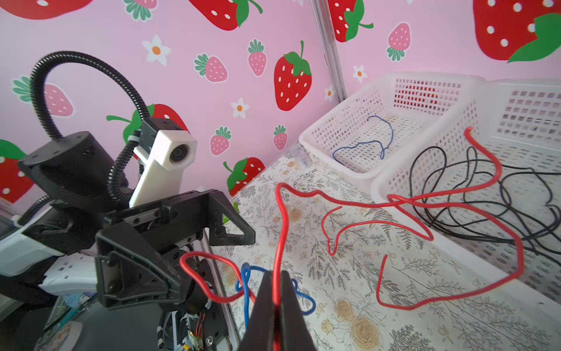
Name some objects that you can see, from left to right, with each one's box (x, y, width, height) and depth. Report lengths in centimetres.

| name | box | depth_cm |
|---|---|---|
| white plastic basket | [299, 73, 185, 120] | 55.6 |
| black cable | [409, 146, 152, 120] | 39.0 |

